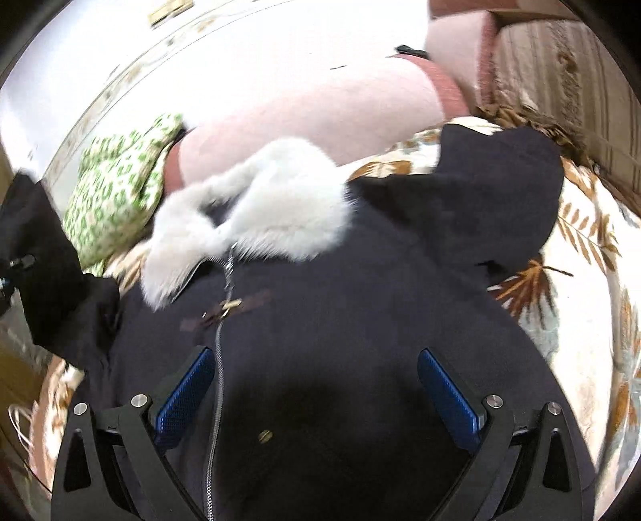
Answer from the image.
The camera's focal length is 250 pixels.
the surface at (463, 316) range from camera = 14.7 centimeters
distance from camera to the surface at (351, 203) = 27.9 centimeters
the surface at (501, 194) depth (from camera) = 15.4 centimeters
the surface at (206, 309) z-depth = 26.7 centimeters
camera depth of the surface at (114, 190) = 38.8 centimeters
